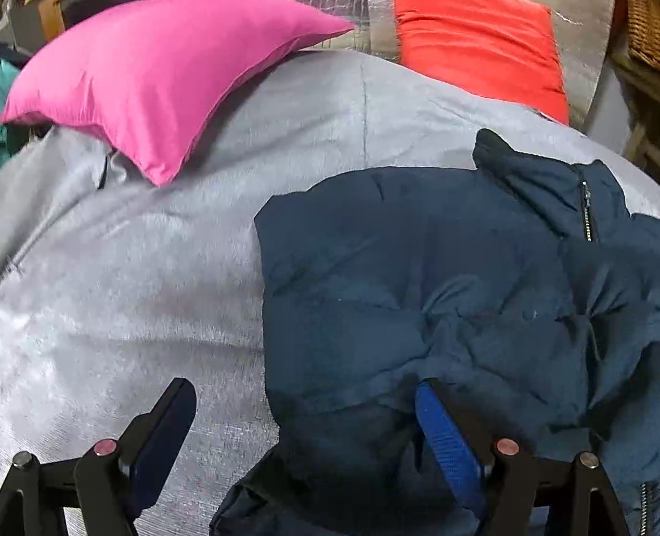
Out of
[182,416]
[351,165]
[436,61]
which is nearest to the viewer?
[182,416]

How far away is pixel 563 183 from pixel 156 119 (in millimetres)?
308

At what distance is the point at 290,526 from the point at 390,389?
6.4 cm

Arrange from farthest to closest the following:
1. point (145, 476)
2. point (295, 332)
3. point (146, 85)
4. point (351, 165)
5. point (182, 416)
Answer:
point (351, 165) → point (146, 85) → point (295, 332) → point (182, 416) → point (145, 476)

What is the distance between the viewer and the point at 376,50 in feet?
2.023

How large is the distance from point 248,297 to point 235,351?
35 mm

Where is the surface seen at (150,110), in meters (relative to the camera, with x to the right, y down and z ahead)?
(-0.135, -0.126, 0.198)

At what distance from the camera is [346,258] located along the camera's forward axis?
0.147 meters

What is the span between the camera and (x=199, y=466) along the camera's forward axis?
0.111m

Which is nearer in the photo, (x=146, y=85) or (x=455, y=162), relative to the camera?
(x=146, y=85)

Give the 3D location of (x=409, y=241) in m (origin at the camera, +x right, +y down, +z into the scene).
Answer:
(0.040, -0.014, 0.158)

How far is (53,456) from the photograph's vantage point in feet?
0.328

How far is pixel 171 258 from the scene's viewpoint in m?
0.195

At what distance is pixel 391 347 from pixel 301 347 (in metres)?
0.034

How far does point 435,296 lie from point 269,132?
10.39 inches

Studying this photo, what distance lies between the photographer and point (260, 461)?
106mm

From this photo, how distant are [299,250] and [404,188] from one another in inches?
3.65

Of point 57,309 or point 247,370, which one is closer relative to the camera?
point 247,370

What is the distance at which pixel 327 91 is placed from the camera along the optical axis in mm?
328

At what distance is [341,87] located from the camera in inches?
13.06

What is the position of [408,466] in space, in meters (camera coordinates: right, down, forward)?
(0.028, 0.067, 0.092)

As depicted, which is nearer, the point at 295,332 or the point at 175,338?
the point at 295,332

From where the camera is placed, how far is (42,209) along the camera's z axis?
242 mm
